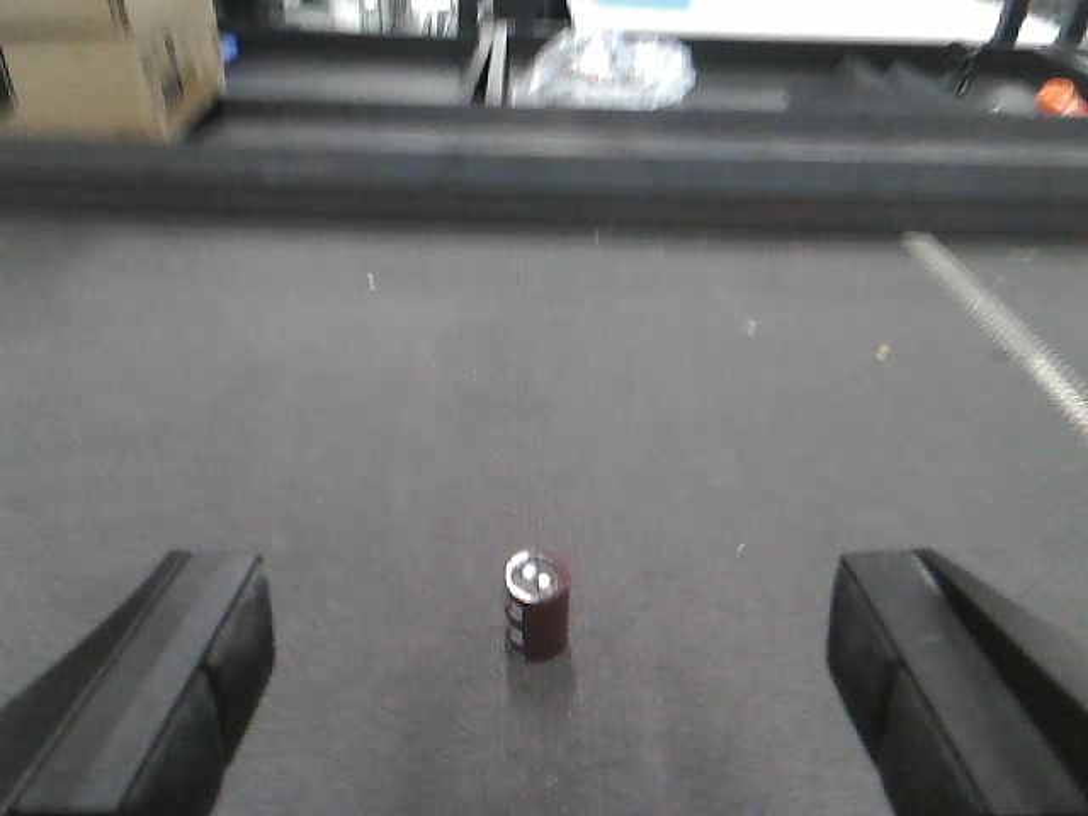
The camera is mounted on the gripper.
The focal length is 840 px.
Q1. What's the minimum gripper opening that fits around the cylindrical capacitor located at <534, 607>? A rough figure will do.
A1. Approximately 0.03 m.

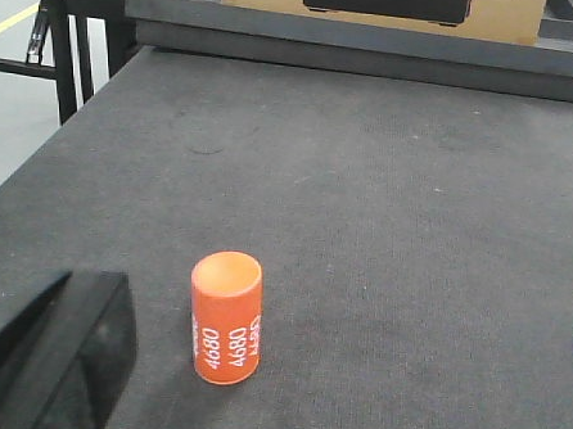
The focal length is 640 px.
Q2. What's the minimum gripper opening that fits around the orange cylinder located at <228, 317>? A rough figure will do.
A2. Approximately 0.04 m.

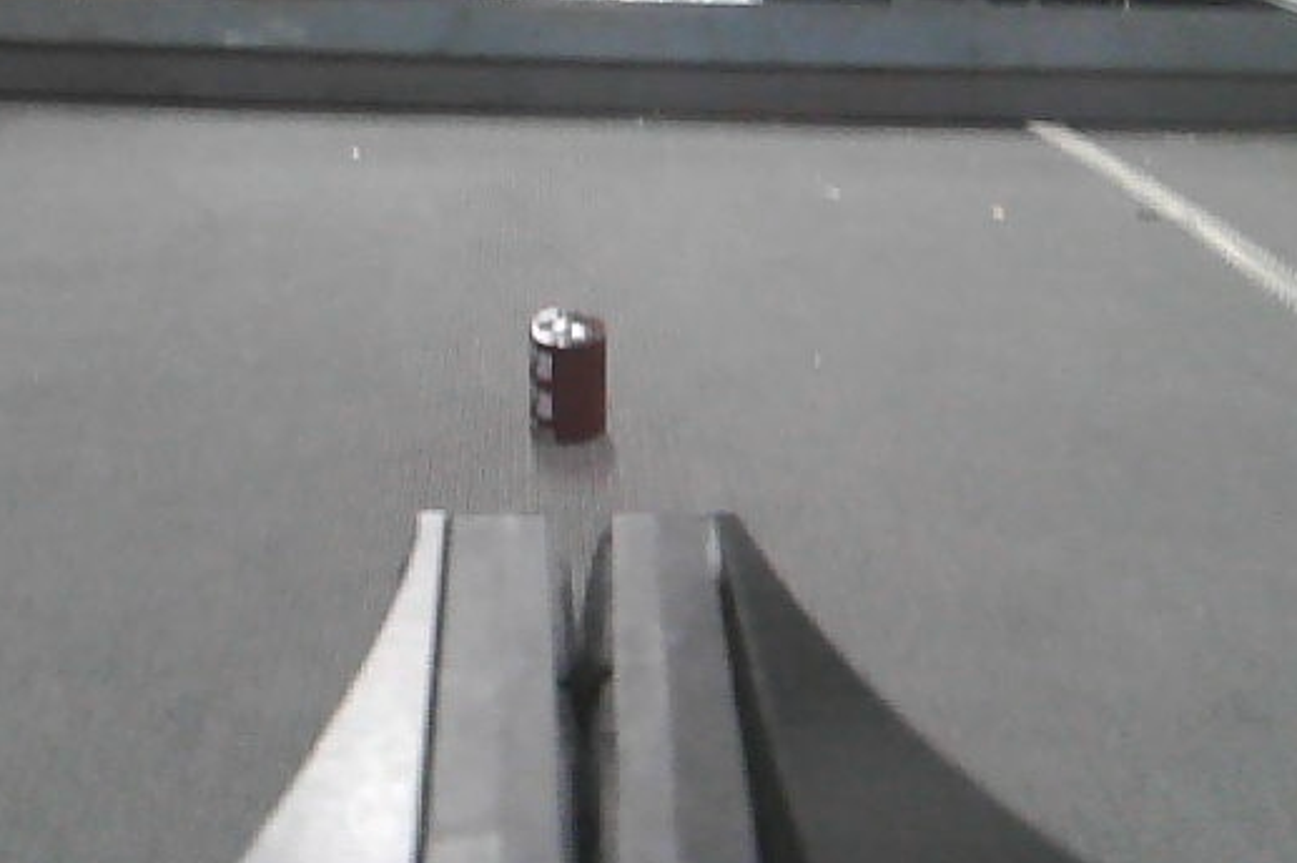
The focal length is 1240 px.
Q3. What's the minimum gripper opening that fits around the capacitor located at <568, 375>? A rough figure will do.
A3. Approximately 0.03 m.

